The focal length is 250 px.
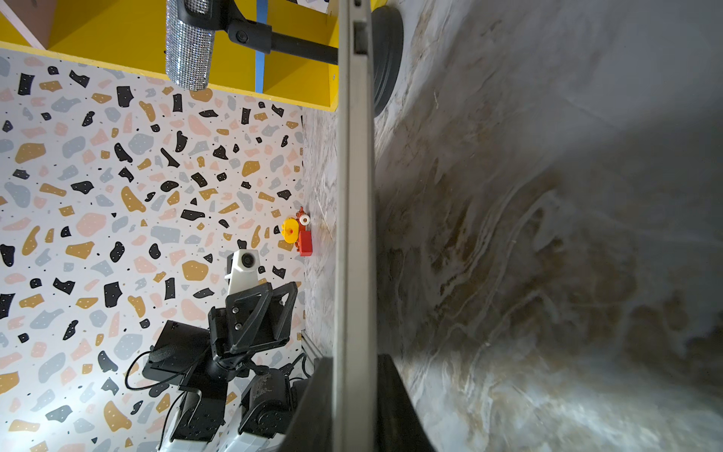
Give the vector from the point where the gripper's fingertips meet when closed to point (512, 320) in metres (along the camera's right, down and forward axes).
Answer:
(0.089, 0.000, 0.050)

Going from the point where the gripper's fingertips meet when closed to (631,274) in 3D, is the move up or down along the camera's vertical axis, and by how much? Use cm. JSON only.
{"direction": "up", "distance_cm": 3.2}

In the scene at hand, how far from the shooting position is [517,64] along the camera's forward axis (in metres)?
0.148

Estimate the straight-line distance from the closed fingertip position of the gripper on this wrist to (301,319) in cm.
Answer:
75.2

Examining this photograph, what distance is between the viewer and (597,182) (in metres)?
0.111

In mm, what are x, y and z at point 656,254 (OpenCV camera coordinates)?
(112, 11, 95)

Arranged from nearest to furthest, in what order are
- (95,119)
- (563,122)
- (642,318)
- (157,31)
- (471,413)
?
(642,318) → (563,122) → (471,413) → (157,31) → (95,119)

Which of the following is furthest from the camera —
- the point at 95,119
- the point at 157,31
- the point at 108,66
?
the point at 95,119

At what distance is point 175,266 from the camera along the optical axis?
0.701 m

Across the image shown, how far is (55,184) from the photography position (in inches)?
25.03

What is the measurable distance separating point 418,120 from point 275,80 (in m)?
0.318

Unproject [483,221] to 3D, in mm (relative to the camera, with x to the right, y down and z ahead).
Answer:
(83, -2, 165)

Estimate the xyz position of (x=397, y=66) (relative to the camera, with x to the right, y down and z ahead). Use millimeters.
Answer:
(44, -157, 269)

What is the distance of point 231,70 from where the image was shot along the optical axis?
418mm

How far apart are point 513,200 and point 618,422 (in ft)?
0.323

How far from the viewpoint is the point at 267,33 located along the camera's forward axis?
25.4 centimetres

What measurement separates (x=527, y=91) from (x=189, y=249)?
32.28 inches

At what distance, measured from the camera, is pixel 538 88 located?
0.136 m

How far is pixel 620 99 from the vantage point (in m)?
0.106

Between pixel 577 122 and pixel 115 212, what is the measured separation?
0.926m

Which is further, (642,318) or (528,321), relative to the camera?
(528,321)

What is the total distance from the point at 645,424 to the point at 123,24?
63.0 centimetres

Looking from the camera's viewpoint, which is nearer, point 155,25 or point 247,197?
point 155,25

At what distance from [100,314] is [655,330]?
941 mm

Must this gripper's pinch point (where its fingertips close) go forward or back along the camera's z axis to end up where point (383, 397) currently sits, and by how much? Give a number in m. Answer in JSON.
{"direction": "back", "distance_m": 0.024}

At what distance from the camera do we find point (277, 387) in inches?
16.92

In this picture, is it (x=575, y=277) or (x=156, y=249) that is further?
(x=156, y=249)
